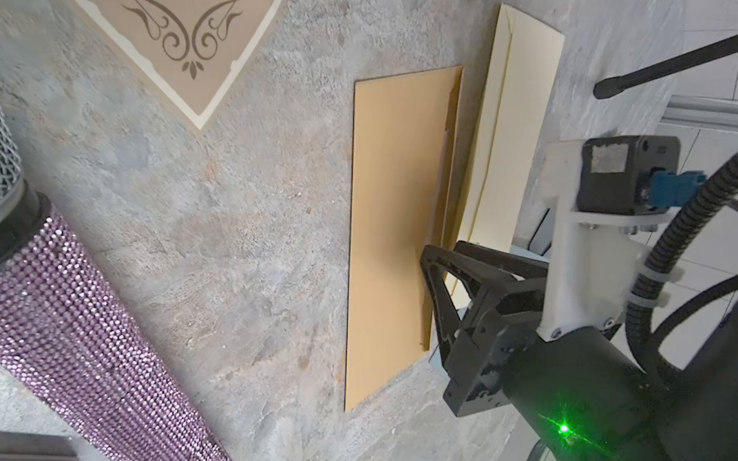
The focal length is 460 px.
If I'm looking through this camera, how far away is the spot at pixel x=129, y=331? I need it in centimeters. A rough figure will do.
15 cm
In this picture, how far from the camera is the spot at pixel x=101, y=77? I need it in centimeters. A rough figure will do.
15 cm
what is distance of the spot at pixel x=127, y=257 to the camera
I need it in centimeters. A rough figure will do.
18 cm
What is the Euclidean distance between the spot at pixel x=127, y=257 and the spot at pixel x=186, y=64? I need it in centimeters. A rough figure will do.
7 cm
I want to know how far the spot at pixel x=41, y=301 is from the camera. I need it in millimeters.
118 mm
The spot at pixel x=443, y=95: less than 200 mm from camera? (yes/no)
No
